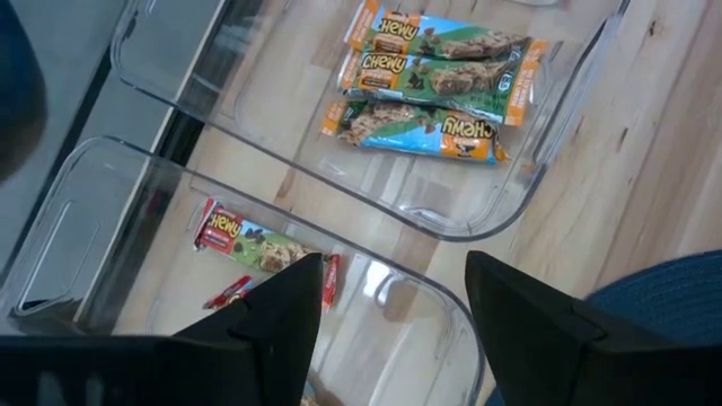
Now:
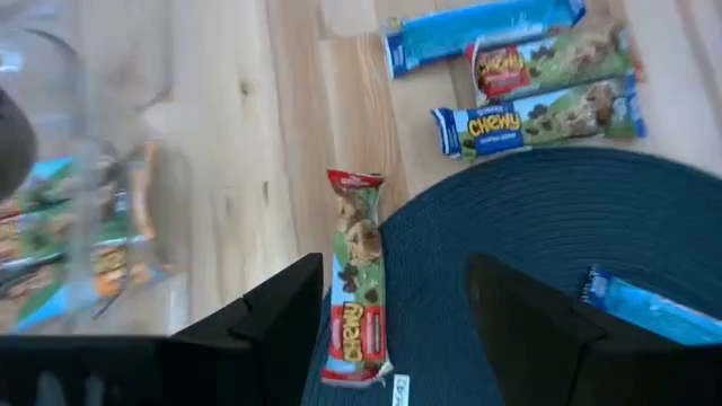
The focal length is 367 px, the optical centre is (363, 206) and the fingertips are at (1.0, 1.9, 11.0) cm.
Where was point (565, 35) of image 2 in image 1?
out of view
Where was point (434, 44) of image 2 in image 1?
out of view
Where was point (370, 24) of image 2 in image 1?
out of view
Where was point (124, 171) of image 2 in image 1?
[514, 57]
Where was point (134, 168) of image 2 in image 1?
[526, 56]
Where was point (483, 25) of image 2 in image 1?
out of view
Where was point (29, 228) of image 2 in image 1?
[411, 68]
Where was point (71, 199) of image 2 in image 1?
[458, 61]
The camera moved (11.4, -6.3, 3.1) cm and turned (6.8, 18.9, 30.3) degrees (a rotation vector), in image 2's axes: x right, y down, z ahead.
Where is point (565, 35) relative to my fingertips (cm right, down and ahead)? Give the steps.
In image 1: out of view, so can't triangulate
Depth ≈ 24.9 cm
Right of the camera ≈ 13.9 cm
Down from the camera ≈ -11.8 cm
From the fingertips = (right, down, depth) - fingertips = (13.9, -11.8, 24.9) - (1.0, 1.9, 11.0) = (12.9, -13.7, 13.9) cm
Between the fingers? no
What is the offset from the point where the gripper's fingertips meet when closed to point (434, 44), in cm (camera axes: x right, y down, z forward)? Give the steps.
In image 1: out of view, so can't triangulate
Depth ≈ 25.2 cm
Right of the camera = (x - centre x) * depth / focal length = (434 - 363) * 25.2 / 367 = 4.9 cm
Down from the camera = (y - centre y) * depth / focal length = (44 - 206) * 25.2 / 367 = -11.1 cm
From the fingertips = (right, down, depth) - fingertips = (4.9, -11.1, 25.2) - (1.0, 1.9, 11.0) = (3.9, -13.0, 14.2) cm
Between the fingers? no
